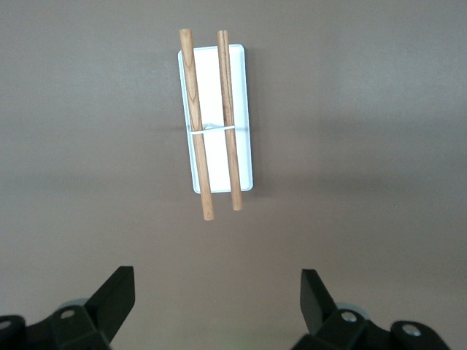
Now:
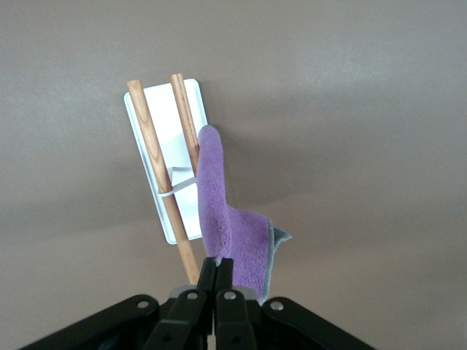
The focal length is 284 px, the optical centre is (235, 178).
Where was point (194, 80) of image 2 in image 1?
[240, 46]
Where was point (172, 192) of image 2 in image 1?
[202, 132]
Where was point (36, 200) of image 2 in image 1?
[93, 134]
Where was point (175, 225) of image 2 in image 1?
[200, 164]
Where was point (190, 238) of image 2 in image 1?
[213, 190]
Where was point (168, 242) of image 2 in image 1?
[195, 191]
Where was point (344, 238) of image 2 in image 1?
[362, 223]
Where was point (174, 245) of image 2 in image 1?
[198, 194]
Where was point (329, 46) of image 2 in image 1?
[376, 28]
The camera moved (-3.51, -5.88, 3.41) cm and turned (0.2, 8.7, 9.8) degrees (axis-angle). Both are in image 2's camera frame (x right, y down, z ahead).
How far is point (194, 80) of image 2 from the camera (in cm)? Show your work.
Match in image 1: (240, 46)
Lens distortion: small
Corrected for the turn = (240, 46) rotated by (-0.2, -8.7, -9.8) degrees = (174, 50)
Shift in y = 50 - 80 = -30 px
Pixels from centre = 50 - 178 = -128 px
Depth = (focal length * move down - pixels from centre * move ahead) / shift = (284 * (-5.88) - (-128) * 3.41) / (-30) = (-1669.92 - (-436.48)) / (-30) = -1233.44 / (-30) = 41.1 cm
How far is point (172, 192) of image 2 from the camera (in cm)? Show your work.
Match in image 1: (202, 132)
Lens distortion: small
Corrected for the turn = (202, 132) rotated by (-0.2, -8.7, -9.8) degrees = (150, 142)
Shift in y = 142 - 192 = -50 px
Pixels from centre = 142 - 178 = -36 px
Depth = (focal length * move down - pixels from centre * move ahead) / shift = (284 * (-5.88) - (-36) * 3.41) / (-50) = (-1669.92 - (-122.76)) / (-50) = -1547.16 / (-50) = 30.9 cm
